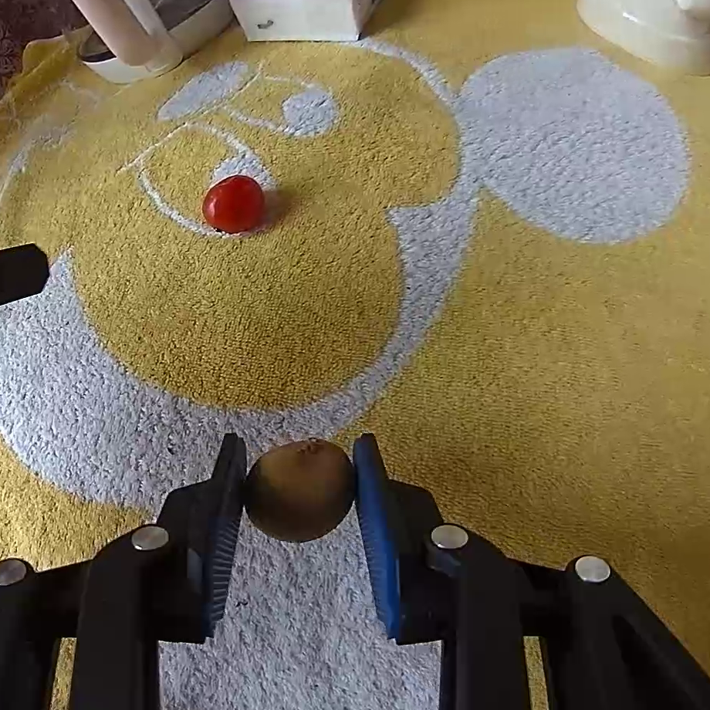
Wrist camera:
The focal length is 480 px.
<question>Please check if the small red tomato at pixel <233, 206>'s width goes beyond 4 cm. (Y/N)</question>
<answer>N</answer>
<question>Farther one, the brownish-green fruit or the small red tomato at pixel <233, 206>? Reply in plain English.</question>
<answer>It's the small red tomato.</answer>
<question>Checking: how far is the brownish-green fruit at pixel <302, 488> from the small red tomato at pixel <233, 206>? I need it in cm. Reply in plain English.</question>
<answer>It's about 14.3 cm.</answer>
